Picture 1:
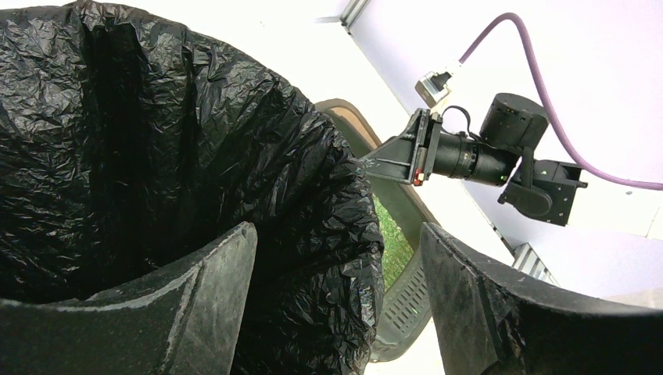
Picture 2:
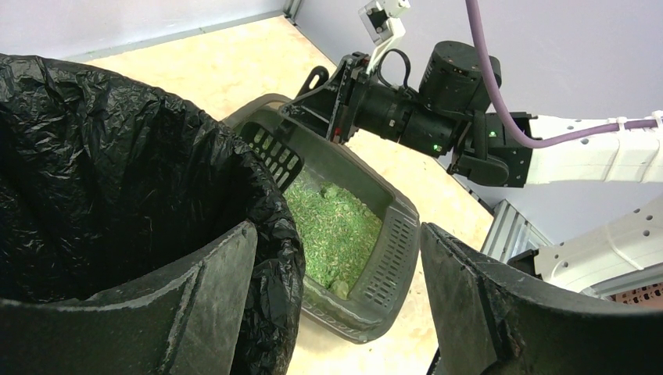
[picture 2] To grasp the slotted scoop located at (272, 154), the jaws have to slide left.
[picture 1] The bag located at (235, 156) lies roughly 11.8 cm from the fingertips.
